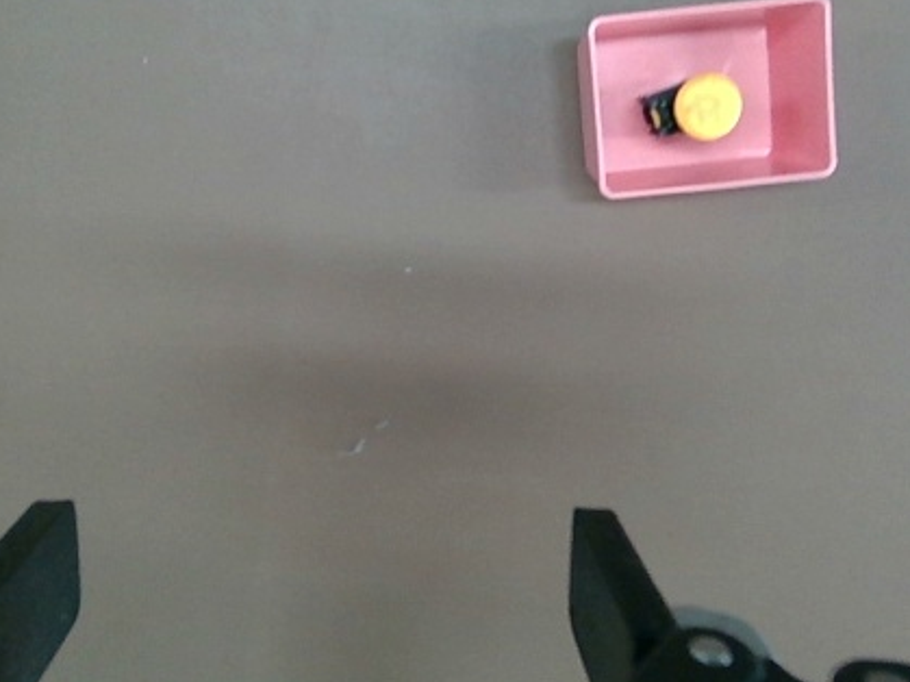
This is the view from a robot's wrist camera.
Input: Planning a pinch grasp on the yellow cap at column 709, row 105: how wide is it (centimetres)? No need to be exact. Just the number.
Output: 4
